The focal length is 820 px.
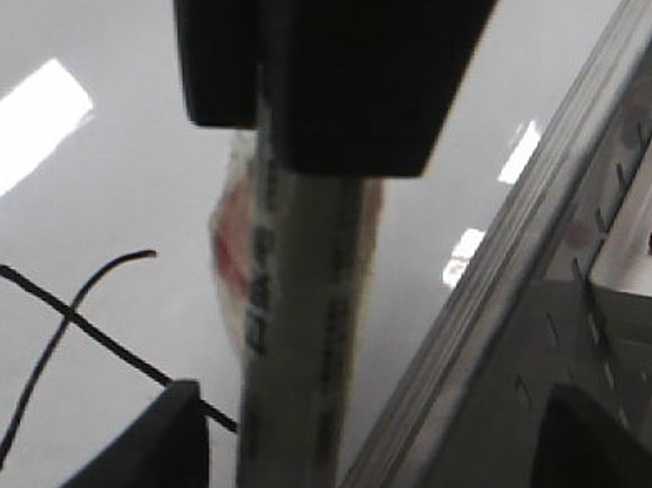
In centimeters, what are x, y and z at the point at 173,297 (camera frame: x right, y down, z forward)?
(-4.2, 1.5, 23.0)

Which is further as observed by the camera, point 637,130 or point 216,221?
point 637,130

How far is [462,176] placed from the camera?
28.1 cm

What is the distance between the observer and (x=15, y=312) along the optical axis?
8.60 inches

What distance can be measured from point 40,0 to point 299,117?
211 millimetres

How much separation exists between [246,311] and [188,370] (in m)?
0.116

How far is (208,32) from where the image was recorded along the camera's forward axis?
11.0cm

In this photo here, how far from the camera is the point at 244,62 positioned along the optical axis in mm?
113

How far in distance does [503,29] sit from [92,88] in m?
0.163

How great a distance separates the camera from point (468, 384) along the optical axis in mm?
242

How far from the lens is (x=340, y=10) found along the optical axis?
8.0 centimetres

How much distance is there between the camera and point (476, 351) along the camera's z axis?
24.8 cm

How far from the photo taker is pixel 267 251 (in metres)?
0.102

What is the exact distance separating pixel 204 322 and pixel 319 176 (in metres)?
0.142

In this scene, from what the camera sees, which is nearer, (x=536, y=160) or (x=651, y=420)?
(x=536, y=160)

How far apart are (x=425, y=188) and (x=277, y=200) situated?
0.179 meters

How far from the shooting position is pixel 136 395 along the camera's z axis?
215 millimetres

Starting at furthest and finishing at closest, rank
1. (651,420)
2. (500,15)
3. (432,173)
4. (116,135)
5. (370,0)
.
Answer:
(651,420) > (500,15) > (432,173) > (116,135) > (370,0)

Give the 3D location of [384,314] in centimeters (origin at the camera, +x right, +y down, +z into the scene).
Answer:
(1.7, 2.1, 24.5)

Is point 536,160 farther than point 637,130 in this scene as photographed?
No

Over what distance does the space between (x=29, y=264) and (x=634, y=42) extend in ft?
0.826

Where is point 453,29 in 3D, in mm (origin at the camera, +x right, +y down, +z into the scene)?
(13, -21, 80)

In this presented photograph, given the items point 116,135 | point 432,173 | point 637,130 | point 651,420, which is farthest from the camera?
point 651,420
